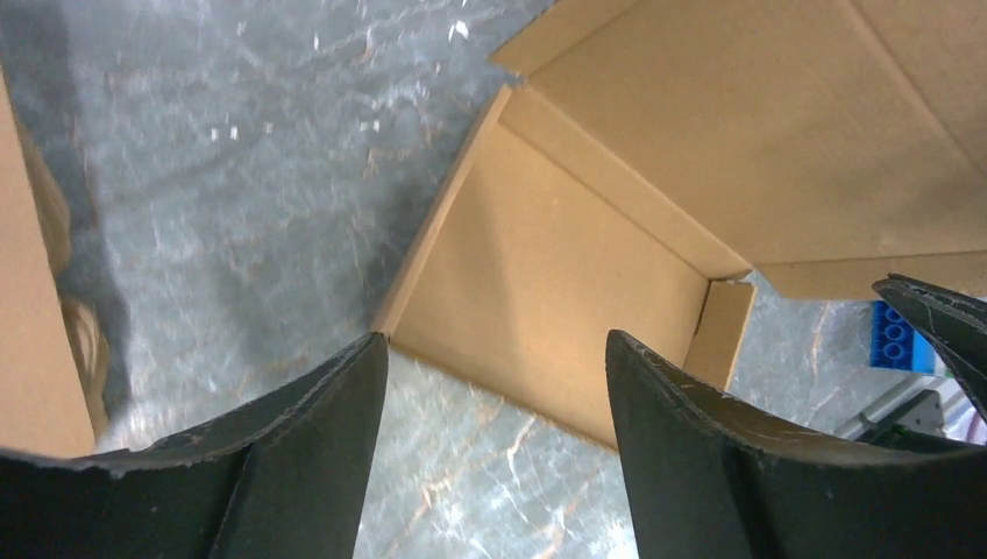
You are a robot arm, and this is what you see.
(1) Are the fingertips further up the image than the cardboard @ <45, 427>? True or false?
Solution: true
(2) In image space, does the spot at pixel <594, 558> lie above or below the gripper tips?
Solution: below
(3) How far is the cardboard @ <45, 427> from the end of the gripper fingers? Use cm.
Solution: ~14.1 centimeters
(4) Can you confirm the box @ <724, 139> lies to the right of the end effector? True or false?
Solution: true
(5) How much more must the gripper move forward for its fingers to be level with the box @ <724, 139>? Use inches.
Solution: ~4.3 inches
